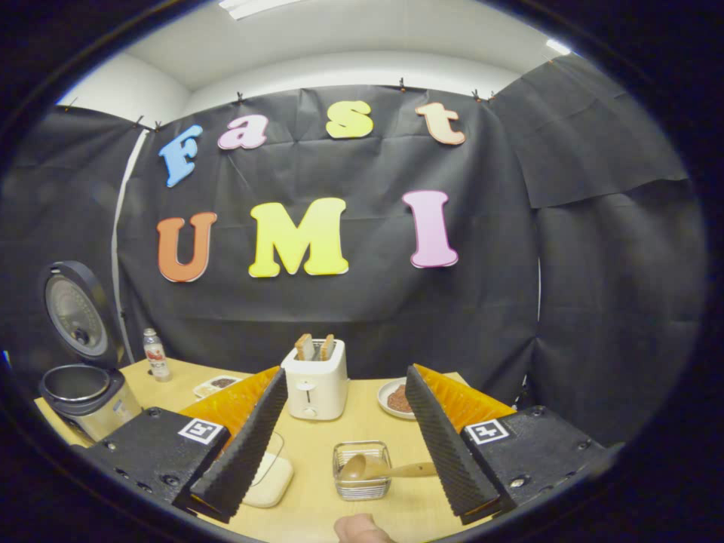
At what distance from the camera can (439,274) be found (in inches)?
31.56

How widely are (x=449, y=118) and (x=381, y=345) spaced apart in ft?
3.71

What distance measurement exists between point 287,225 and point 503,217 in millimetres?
818

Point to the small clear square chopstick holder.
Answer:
(361,469)

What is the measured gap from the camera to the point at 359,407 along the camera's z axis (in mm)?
521

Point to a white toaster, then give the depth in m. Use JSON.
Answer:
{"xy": [316, 388], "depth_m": 0.447}

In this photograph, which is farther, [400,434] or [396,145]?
[396,145]

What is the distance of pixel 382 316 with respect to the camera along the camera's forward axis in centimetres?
79.8

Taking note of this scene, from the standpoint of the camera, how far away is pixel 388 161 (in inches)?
33.00

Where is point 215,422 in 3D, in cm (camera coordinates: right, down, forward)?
(-6.0, 7.2, 6.8)

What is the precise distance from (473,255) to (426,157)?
46.1 centimetres

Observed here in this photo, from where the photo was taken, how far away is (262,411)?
0.09 m

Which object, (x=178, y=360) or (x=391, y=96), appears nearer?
(x=178, y=360)

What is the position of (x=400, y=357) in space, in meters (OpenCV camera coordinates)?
(0.140, 0.341, 0.793)

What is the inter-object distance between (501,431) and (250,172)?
41.47 inches

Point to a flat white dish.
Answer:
(270,479)

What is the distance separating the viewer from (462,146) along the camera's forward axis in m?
0.82

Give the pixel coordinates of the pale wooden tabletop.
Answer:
(312,504)

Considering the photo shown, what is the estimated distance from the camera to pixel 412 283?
31.58 inches

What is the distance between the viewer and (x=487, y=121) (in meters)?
0.82

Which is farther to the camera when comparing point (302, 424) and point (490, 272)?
point (490, 272)
